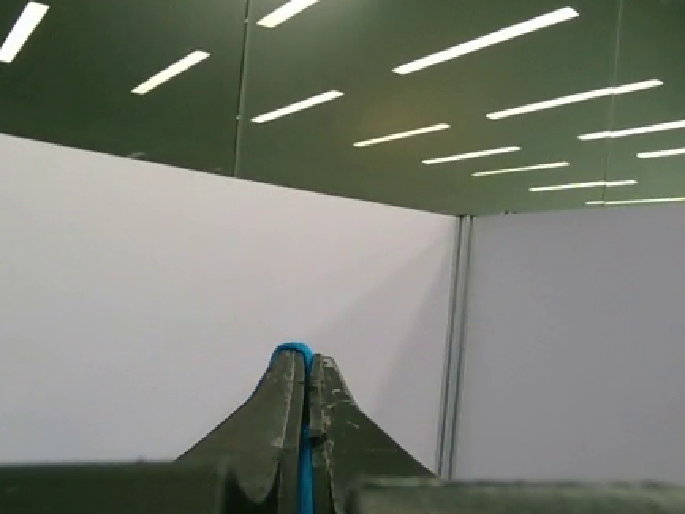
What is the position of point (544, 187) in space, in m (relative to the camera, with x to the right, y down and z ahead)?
(0.508, -0.174, 1.585)

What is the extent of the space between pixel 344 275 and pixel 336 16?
1.618 ft

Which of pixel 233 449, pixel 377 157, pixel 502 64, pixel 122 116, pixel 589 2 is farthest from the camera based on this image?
pixel 589 2

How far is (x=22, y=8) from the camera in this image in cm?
85.2

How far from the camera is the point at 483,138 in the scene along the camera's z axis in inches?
56.58

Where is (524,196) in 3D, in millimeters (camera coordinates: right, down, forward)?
(444, -146, 1538)

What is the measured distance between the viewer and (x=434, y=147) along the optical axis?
134.4 cm

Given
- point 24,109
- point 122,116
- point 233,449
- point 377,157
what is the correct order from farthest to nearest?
point 377,157 > point 122,116 > point 24,109 > point 233,449

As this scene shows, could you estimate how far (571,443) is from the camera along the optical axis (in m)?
1.05

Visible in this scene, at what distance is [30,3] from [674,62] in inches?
71.22

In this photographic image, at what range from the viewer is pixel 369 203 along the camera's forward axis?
113.1cm

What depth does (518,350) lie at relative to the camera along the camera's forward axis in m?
1.15

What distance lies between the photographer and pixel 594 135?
1.70 metres

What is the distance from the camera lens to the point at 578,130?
1660mm

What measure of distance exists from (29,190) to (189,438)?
424 millimetres

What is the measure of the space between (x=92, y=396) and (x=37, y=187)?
292mm

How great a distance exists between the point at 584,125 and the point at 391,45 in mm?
685

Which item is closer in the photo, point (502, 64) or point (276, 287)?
point (276, 287)

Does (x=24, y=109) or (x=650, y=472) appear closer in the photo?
(x=24, y=109)

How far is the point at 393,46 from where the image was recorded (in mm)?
1266

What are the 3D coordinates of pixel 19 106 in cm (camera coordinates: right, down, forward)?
(-45.4, -21.1, 85.4)

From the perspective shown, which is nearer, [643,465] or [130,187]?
[130,187]

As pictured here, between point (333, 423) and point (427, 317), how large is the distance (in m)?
1.14
